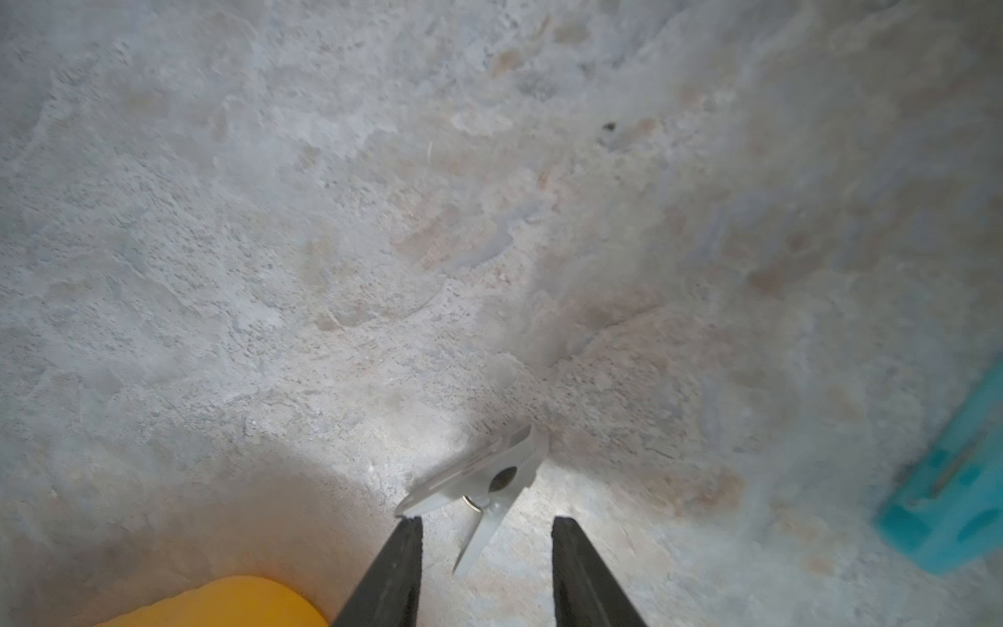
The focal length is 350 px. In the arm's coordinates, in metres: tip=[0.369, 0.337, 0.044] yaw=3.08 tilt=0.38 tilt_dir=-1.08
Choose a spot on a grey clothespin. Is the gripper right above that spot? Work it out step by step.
Grey clothespin: pixel (521, 458)
Where the gripper would land: (505, 477)
Offset right in the image ~ 0.005 m
Offset up in the image ~ 0.007 m
Image right, in the arm's axes = (cos(yaw), sin(yaw)) = (cos(3.08), sin(3.08)) = (-0.998, 0.062)
Image up, in the arm's axes = (-sin(yaw), cos(yaw)) = (-0.062, -0.998)
Move = offset right * image right + offset up * image up = 0.005 * (-0.998, 0.062) + 0.007 * (-0.062, -0.998) = (-0.005, -0.007) m
New position = tip + move = (0.369, 0.337) + (-0.005, -0.007) = (0.364, 0.330) m
Length of the move = sqrt((-0.005)**2 + (-0.007)**2) = 0.009 m
Lined up (within 0.02 m)? 0.009 < 0.02, so yes
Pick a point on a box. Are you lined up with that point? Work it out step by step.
Box: pixel (216, 602)
Where the gripper would land: (505, 477)
Offset right in the image ~ -0.105 m
Offset up in the image ~ -0.049 m
Image right, in the arm's axes = (cos(yaw), sin(yaw)) = (cos(3.08), sin(3.08)) = (-0.998, 0.062)
Image up, in the arm's axes = (-sin(yaw), cos(yaw)) = (-0.062, -0.998)
Move = offset right * image right + offset up * image up = -0.105 * (-0.998, 0.062) + (-0.049) * (-0.062, -0.998) = (0.108, 0.042) m
New position = tip + move = (0.369, 0.337) + (0.108, 0.042) = (0.477, 0.379) m
Length of the move = sqrt(0.108**2 + 0.042**2) = 0.116 m
Lined up (within 0.02 m)? 0.116 >= 0.02, so no
